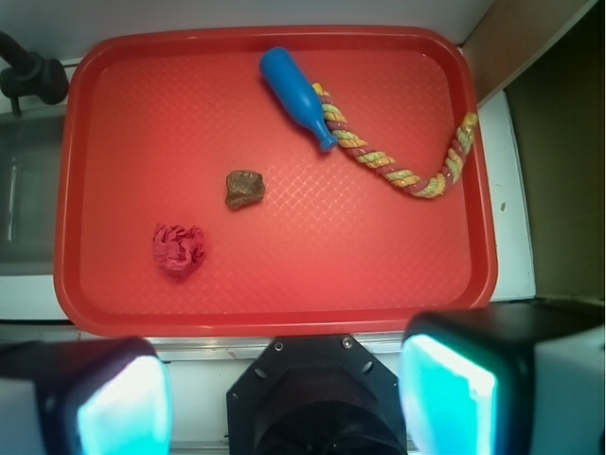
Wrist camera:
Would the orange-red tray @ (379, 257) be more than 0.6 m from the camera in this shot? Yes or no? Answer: no
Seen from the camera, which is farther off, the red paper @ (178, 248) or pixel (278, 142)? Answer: pixel (278, 142)
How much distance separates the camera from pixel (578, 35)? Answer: 0.216 m
